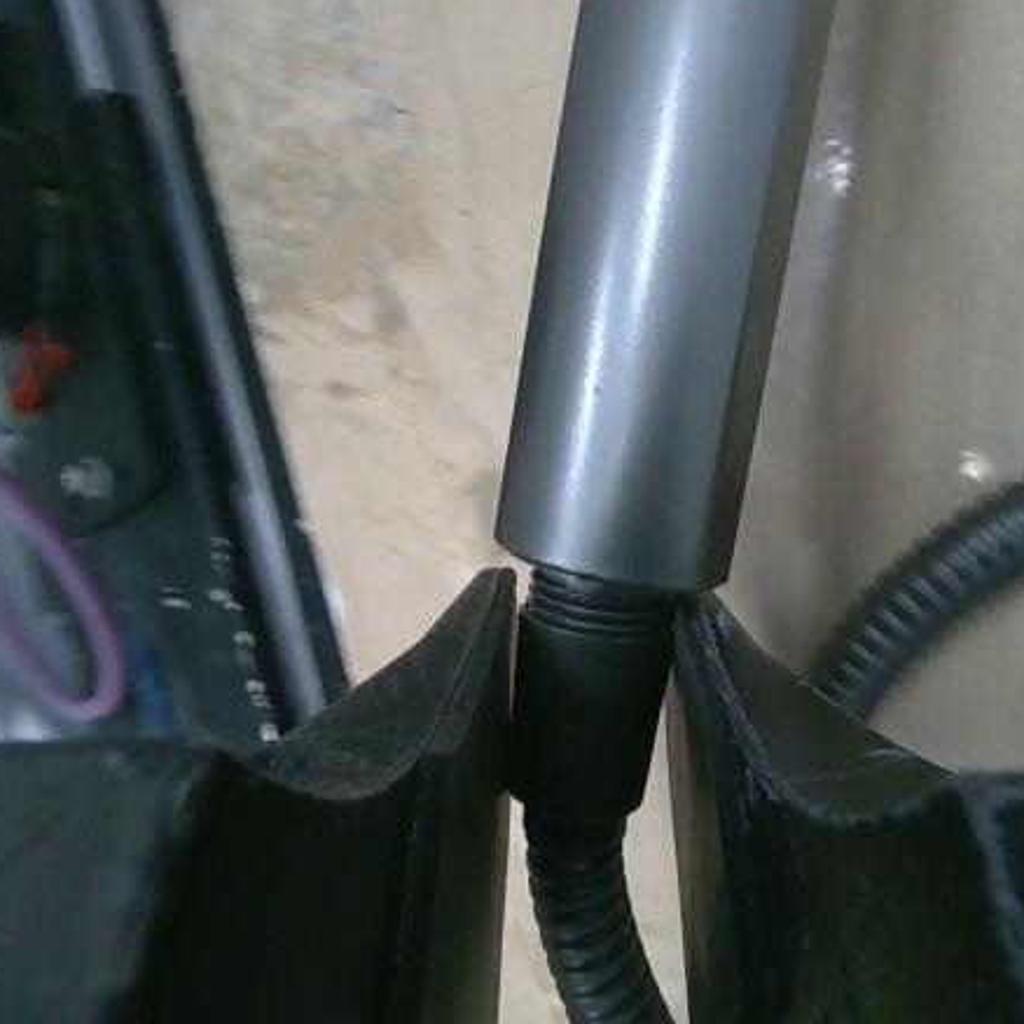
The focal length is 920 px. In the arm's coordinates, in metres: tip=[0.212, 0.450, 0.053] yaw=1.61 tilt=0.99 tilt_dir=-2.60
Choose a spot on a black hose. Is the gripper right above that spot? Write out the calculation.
Black hose: pixel (576, 873)
Going straight down, the gripper lands at: (711, 559)
Offset right in the picture ≈ 0.014 m (as if seen from straight overhead; perspective puts the point's pixel left of the landing spot)
Offset up in the picture ≈ -0.036 m
Picture right, in the arm's axes = (cos(yaw), sin(yaw)) = (cos(1.61), sin(1.61)) = (-0.039, 0.999)
Picture up, in the arm's axes = (-sin(yaw), cos(yaw)) = (-0.999, -0.039)
Move = offset right × picture right + offset up × picture up = 0.014 × (-0.039, 0.999) + (-0.036) × (-0.999, -0.039) = (0.035, 0.015) m
New position = tip + move = (0.212, 0.450) + (0.035, 0.015) = (0.247, 0.465) m
Distance to move = √(0.035² + 0.015²) = 0.038 m
Lined up (within 0.02 m)? 0.038 ≥ 0.02, so no
